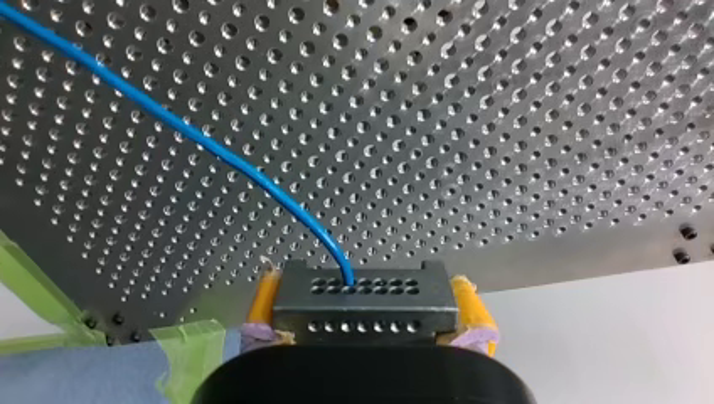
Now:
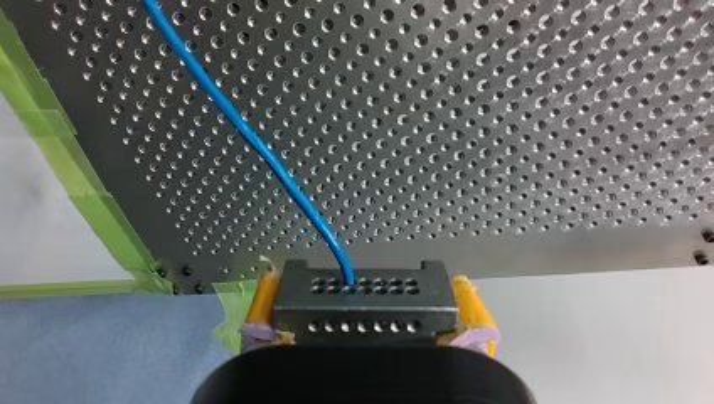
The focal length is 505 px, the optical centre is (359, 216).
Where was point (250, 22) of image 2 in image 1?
[169, 26]
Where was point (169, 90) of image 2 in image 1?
[85, 114]
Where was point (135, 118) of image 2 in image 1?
[51, 150]
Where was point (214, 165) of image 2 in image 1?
[151, 196]
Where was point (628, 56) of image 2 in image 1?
[615, 34]
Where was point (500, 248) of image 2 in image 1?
[487, 260]
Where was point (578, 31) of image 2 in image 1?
[555, 8]
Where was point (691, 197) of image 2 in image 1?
[695, 188]
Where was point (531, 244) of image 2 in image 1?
[519, 253]
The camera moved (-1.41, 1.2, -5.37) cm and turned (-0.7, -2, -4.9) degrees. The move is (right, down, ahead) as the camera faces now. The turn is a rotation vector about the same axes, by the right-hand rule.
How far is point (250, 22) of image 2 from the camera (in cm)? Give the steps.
In image 1: (169, 26)
Lens distortion: small
With the camera's turn undone = (169, 26) rotated by (0.7, 2, 4.9) degrees = (205, 7)
Shift in x = 205 - 250 = -45 px
Pixels from centre = 205 - 359 = -154 px
Depth = (focal length · move right - pixels from centre · move ahead) / shift = (505 · (-1.41) - (-154) · (-5.37)) / (-45) = (-712.05 - 826.98) / (-45) = -1539.03 / (-45) = 34.2 cm
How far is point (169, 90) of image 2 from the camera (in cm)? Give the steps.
In image 1: (85, 114)
Lens distortion: small
With the camera's turn undone = (85, 114) rotated by (0.7, 2, 4.9) degrees = (116, 87)
Shift in x = 116 - 169 = -53 px
Pixels from centre = 116 - 359 = -243 px
Depth = (focal length · move right - pixels from centre · move ahead) / shift = (505 · (-1.41) - (-243) · (-5.37)) / (-53) = (-712.05 - 1304.91) / (-53) = -2016.96 / (-53) = 38.1 cm
